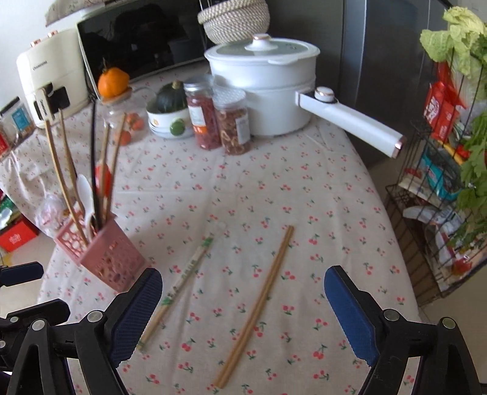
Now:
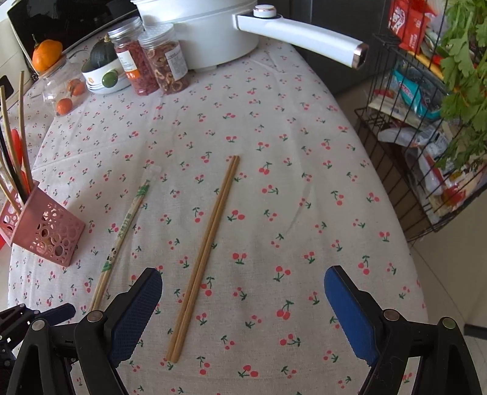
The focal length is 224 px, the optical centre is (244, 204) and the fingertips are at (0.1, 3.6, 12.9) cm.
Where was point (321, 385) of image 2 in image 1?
out of view
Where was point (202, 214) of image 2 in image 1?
[261, 271]
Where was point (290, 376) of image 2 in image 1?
out of view
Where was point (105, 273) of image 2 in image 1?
[164, 307]
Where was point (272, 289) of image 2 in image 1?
[311, 335]
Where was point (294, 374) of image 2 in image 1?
out of view
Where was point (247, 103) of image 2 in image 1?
[301, 178]
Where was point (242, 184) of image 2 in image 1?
[294, 251]
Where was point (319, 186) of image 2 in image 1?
[355, 258]
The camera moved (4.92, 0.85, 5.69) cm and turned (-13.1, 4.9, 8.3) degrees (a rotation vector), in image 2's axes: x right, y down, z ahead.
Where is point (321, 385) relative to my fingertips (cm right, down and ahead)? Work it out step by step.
Same point in image 1: out of view, so can't triangulate
Estimated depth ≈ 14.2 cm
Right of the camera ≈ 6.9 cm
Down from the camera ≈ 16.3 cm
Offset = (right, down, depth) − fingertips = (6.9, 16.3, 14.2) − (0.1, 3.6, 12.9) = (6.8, 12.7, 1.3) cm
Would closing now pinch that exact spot? no
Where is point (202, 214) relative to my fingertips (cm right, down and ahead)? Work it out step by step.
Same point in image 1: (261, 271)
Lens distortion: small
Corrected for the turn = (261, 271) rotated by (13.1, -4.9, -8.3) degrees = (247, 216)
Parallax in x = 247 − 202 = 45 px
Pixels from centre = 247 − 244 = 3 px
Depth = (focal length × move right − pixels from centre × move ahead) / parallax = (224 × 4.92 − 3 × 5.69) / 45 = (1102.08 − 17.07) / 45 = 1085.01 / 45 = 24.1 cm
Right of the camera = (x − centre x) × depth / focal length = (202 − 244) × 24.1 / 224 = -4.5 cm
Down from the camera = (y − centre y) × depth / focal length = (214 − 204) × 24.1 / 224 = 1.1 cm
Offset = (right, down, depth) − fingertips = (-4.5, 1.1, 24.1) − (0.1, 3.6, 12.9) = (-4.6, -2.5, 11.2) cm
Would closing now pinch that exact spot? no
